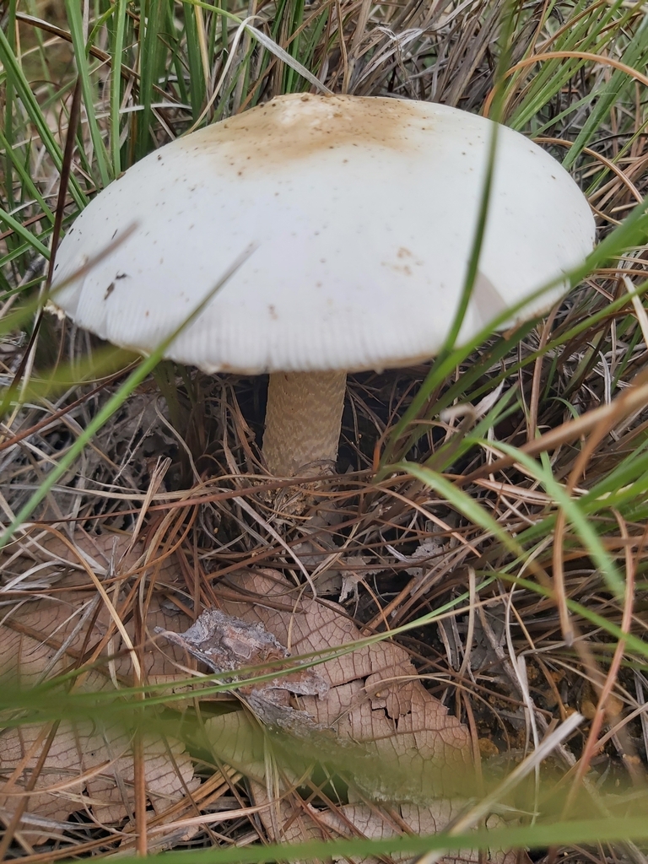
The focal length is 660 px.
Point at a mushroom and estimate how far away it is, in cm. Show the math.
Pixel: (321, 250)
Endpoints: (58, 293), (585, 207)
Size in the image = sqrt((585 - 58)^2 + (293 - 207)^2) = 534 px
Physical size: about 12.0 cm
Depth = focal length * physical size / size in the image = 660 * 12.0 / 534 = 14.8 cm
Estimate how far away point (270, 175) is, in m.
0.152
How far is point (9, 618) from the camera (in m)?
0.203
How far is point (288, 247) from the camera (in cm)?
14.0
